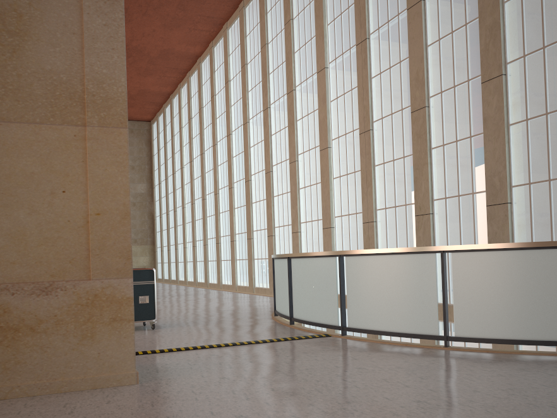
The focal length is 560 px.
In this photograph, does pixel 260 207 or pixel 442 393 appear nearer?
pixel 442 393

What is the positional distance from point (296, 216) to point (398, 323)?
17.5 m

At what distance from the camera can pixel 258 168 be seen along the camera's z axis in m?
32.7

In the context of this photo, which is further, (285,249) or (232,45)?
(232,45)

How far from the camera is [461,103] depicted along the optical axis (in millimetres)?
17270

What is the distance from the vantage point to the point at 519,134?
49.8 ft

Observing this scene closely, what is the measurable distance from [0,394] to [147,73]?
42933 millimetres

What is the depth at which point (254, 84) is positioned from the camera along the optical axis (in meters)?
33.4

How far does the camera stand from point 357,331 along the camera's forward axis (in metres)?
11.0

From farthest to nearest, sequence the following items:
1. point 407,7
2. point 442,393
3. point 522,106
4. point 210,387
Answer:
1. point 407,7
2. point 522,106
3. point 210,387
4. point 442,393

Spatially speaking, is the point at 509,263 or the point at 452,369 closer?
the point at 452,369

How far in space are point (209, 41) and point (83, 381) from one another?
3660 centimetres

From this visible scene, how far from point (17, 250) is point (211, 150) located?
3460cm

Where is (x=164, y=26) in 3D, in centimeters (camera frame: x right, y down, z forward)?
(-755, -1205, 3792)

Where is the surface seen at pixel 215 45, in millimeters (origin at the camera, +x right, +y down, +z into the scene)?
(-4421, -11464, 40195)

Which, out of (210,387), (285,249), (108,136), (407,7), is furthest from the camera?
(285,249)

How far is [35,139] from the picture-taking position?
7.34 m

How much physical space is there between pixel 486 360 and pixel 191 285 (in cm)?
4005

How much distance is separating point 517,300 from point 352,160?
1458cm

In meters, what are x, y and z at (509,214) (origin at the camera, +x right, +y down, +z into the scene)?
(6.27, 0.15, 15.26)

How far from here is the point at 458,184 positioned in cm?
1724

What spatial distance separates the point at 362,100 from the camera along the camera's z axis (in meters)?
22.2

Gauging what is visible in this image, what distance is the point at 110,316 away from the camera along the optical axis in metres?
7.44
